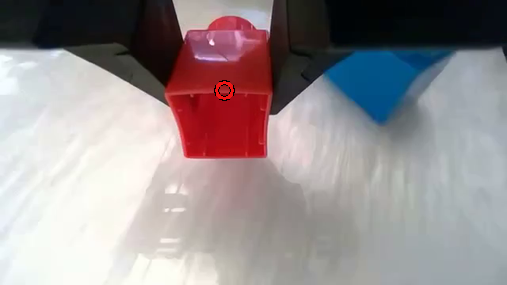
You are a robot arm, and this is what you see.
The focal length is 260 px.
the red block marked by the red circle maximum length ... 5.2 cm
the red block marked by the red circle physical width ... 3.2 cm
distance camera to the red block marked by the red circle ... 7.7 cm
